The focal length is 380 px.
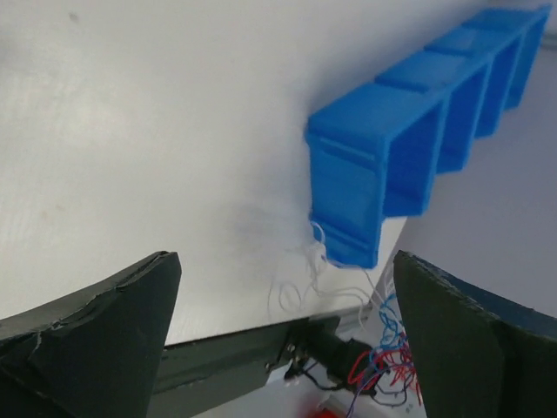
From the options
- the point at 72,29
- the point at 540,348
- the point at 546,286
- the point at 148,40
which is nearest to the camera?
the point at 540,348

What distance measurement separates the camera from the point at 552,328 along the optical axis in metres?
0.071

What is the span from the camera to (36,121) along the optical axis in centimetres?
25.5

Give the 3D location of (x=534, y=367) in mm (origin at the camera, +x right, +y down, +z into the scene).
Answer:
(44, 27, 61)

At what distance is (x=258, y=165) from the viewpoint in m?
0.434

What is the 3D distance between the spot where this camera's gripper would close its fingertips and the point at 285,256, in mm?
413

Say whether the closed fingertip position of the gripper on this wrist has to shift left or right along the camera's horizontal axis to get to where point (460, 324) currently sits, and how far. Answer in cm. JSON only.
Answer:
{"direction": "right", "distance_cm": 4.2}

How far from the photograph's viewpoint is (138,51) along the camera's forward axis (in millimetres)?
286

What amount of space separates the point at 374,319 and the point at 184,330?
0.701 metres

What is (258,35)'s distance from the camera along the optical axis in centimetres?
35.9

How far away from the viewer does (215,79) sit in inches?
13.63

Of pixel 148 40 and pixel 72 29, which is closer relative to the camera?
pixel 72 29

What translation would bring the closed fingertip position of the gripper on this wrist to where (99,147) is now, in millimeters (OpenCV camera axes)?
(-143, -68, 144)

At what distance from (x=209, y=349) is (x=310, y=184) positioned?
0.869 feet

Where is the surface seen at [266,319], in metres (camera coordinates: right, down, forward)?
(-0.018, 0.174, 0.589)

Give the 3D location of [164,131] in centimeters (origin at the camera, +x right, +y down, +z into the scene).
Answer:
(-10.0, -6.9, 33.0)

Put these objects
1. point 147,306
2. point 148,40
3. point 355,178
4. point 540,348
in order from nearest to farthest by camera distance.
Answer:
point 540,348
point 147,306
point 148,40
point 355,178

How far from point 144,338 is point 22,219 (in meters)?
0.217

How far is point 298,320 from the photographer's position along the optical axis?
0.687 m

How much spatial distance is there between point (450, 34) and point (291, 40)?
16.88 inches

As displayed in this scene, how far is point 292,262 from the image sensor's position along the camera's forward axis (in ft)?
1.907

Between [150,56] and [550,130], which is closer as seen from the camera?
[150,56]

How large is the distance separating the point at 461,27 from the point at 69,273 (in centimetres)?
75.7

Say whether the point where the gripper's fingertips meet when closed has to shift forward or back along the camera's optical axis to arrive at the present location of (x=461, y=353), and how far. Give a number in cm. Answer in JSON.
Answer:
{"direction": "back", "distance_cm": 6.1}

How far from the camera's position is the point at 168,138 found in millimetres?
335

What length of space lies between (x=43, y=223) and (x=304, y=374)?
2.083ft

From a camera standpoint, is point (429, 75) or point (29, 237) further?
point (429, 75)
